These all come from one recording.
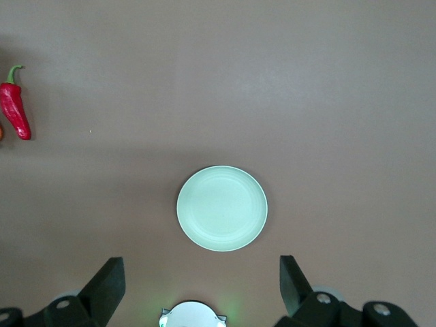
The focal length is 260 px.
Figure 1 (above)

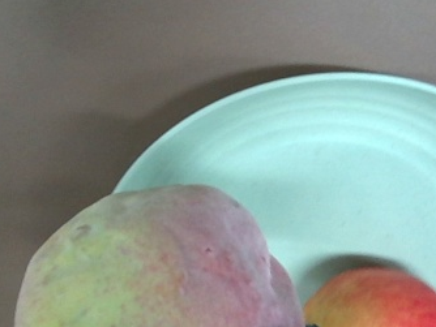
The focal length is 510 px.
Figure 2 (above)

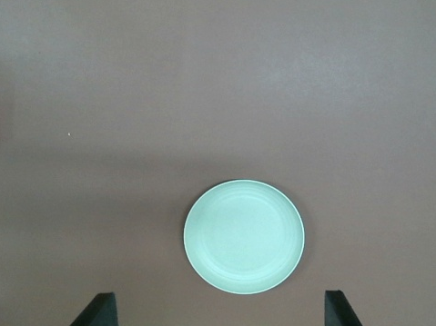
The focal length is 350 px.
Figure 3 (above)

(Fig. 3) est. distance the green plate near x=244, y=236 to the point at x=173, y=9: 425 millimetres
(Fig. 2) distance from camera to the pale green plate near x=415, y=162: 224 millimetres
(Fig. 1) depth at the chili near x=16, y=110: 606 millimetres
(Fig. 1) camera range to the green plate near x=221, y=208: 664 millimetres
